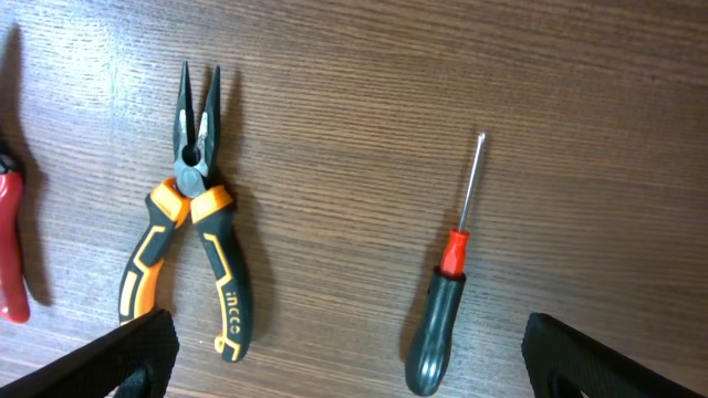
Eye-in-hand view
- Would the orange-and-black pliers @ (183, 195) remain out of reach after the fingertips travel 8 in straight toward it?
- no
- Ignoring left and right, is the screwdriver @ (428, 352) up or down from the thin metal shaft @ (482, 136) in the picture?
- down
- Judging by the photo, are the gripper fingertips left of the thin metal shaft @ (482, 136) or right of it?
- left
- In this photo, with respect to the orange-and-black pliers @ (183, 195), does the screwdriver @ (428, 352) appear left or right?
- right
